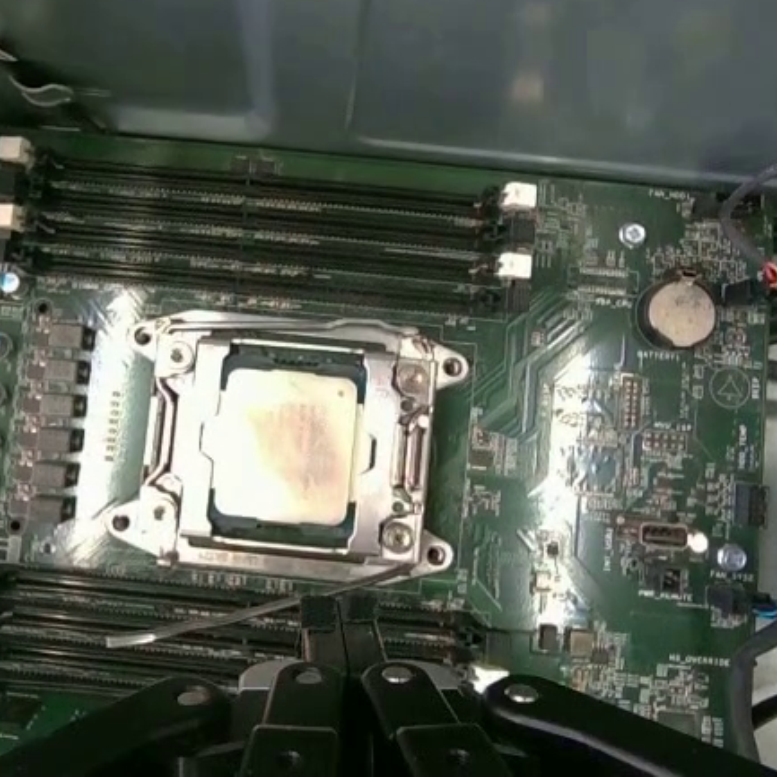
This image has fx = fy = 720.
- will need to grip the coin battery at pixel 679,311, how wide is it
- roughly 0.023m
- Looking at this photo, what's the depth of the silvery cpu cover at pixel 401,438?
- roughly 0.207m
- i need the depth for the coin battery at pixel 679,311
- roughly 0.210m
